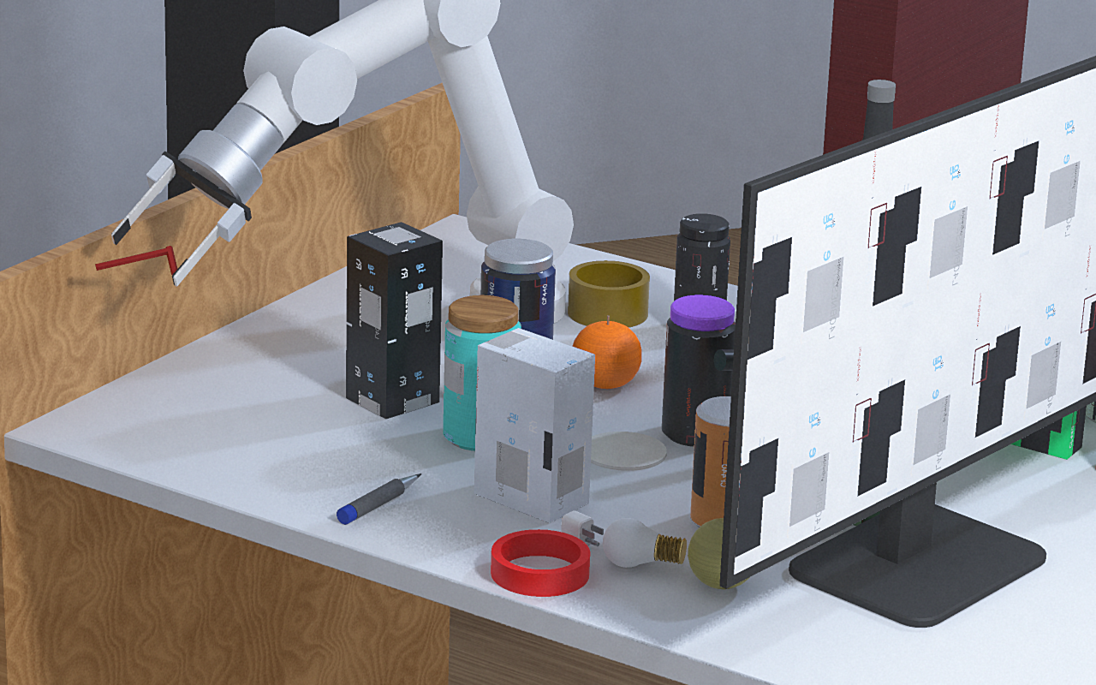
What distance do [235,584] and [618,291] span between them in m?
0.577

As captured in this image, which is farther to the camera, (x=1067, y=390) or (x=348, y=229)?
(x=348, y=229)

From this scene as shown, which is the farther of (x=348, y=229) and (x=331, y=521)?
(x=348, y=229)

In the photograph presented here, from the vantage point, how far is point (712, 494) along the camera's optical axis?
2.920 meters

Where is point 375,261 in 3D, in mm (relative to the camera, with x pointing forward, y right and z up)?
(3112, -179, 84)

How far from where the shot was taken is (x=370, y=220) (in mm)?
3592

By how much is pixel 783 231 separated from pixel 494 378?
0.482 metres

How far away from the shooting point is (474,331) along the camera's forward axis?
9.990ft

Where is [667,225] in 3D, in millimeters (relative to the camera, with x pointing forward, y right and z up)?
(6280, 250, 244)

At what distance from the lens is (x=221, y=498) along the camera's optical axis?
2975 millimetres

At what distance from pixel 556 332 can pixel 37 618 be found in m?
0.662

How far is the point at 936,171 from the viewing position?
2703 mm

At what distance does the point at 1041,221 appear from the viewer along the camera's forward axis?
9.409 feet

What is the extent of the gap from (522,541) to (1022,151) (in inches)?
23.56

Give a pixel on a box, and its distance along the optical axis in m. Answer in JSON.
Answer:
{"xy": [533, 424], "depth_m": 2.922}

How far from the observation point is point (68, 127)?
574.2 centimetres

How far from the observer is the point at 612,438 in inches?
123.15

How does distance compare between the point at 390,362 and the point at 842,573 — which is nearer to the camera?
the point at 842,573
